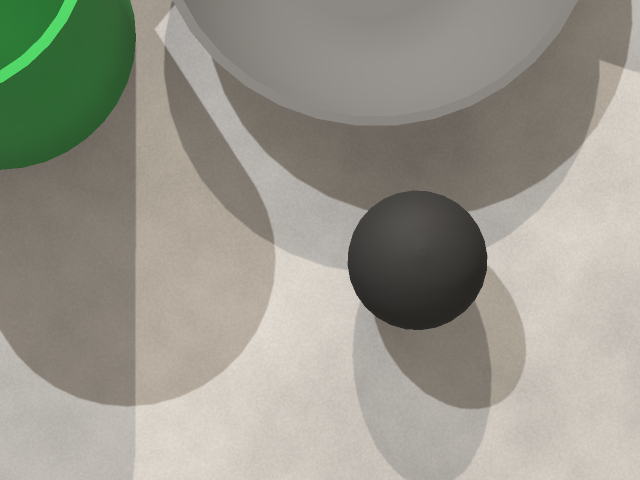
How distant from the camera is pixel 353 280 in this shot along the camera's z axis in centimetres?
41.6

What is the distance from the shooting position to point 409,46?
447mm

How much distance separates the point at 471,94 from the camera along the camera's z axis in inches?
16.49

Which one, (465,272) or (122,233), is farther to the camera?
(122,233)

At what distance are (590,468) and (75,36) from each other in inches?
8.20

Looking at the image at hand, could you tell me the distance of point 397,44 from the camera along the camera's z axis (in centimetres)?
44.8

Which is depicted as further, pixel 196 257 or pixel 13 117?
pixel 196 257

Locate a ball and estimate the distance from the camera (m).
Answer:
[417,260], 0.400 m

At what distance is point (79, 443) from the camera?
17.10 inches

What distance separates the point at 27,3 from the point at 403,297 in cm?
16.0

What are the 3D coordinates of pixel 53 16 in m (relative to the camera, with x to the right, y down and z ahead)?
(-0.087, -0.073, 0.448)

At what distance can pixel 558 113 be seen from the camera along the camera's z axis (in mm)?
449

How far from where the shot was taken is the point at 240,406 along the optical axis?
436 mm

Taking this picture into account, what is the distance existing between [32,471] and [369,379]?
0.111 m

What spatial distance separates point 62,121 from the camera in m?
0.415

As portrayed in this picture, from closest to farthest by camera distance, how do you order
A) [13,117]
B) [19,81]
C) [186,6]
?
[19,81]
[13,117]
[186,6]

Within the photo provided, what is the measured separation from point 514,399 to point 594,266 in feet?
0.165

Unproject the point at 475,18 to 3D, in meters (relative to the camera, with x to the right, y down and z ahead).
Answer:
(0.051, -0.072, 0.446)
